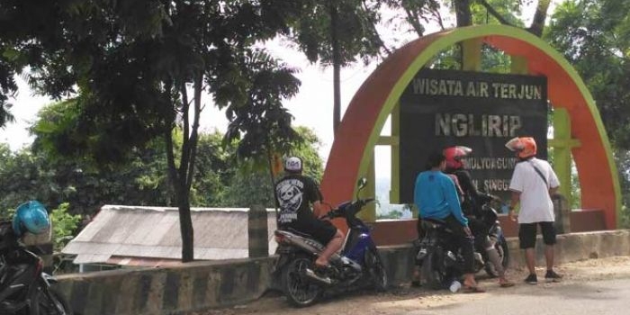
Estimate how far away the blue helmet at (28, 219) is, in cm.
546.5
